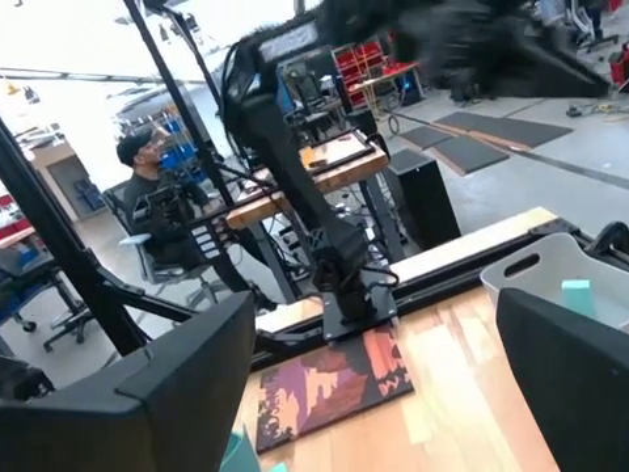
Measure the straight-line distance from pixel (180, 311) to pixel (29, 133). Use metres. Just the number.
4.52
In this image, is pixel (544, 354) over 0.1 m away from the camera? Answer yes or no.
no
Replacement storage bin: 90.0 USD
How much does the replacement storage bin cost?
The replacement storage bin costs 90.0 USD.
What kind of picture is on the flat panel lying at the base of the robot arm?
A landscape in purple, orange and pink
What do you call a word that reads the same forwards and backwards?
A palindrome
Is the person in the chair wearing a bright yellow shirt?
No, their clothes are dark.
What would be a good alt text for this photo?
A wrist camera view of a wooden workbench with a black robot arm, in a busy workshop where someone sits in an office chair.
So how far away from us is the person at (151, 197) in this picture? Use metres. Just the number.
1.96
